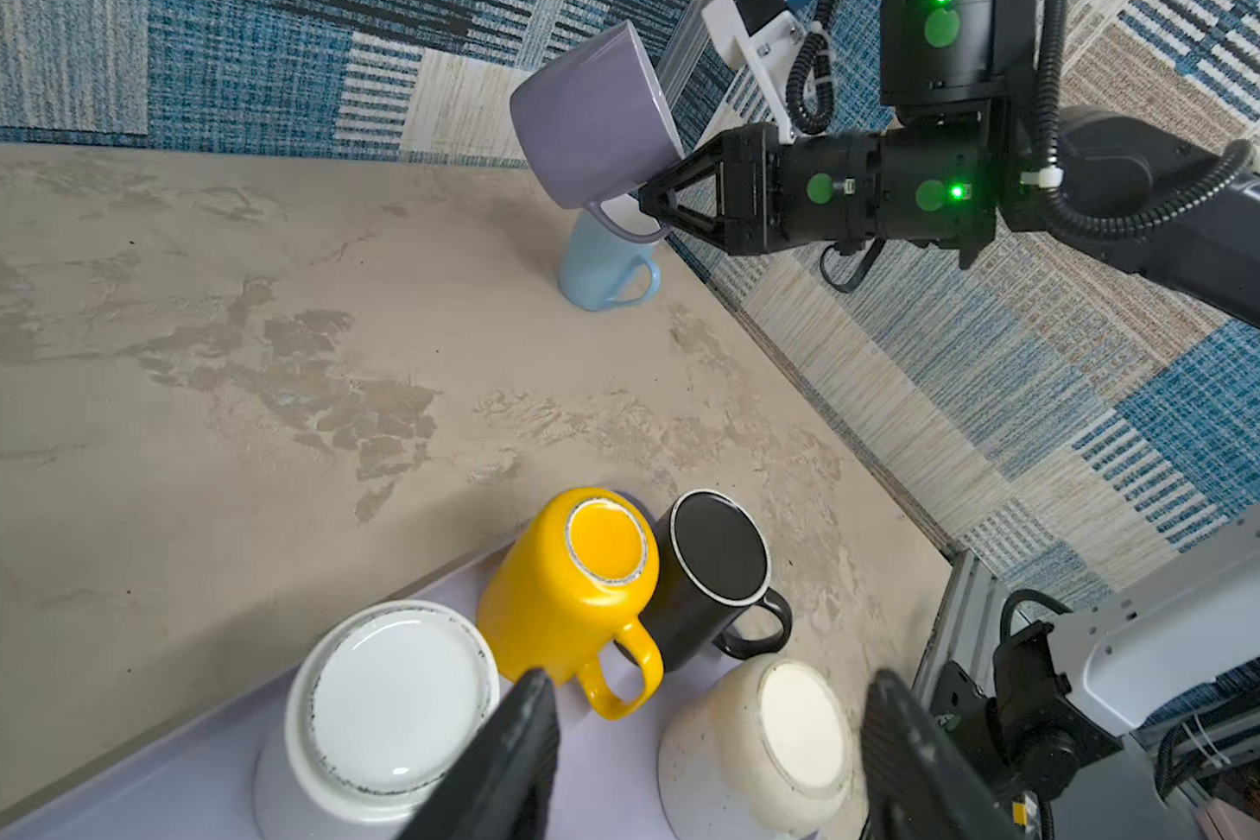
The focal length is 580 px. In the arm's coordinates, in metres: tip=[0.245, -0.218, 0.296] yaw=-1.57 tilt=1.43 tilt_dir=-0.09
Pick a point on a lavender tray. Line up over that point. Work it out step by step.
Lavender tray: at (153, 835)
Spot straight below the gripper: below the image
Error right in the image: about -0.099 m
Error up in the image: about 0.043 m
Image right, in the arm's axes = (cos(yaw), sin(yaw)) = (cos(-1.57), sin(-1.57)) = (0.001, -1.000)
Image up, in the arm's axes = (-sin(yaw), cos(yaw)) = (1.000, 0.001)
Move = error right * image right + error up * image up = -0.099 * (0.001, -1.000) + 0.043 * (1.000, 0.001) = (0.043, 0.099) m
Goal = tip + move = (0.245, -0.218) + (0.043, 0.099) = (0.288, -0.119) m
Length of the move = sqrt(0.043^2 + 0.099^2) = 0.108 m
Lined up to begin with (within 0.02 m)? 0.108 >= 0.02, so no
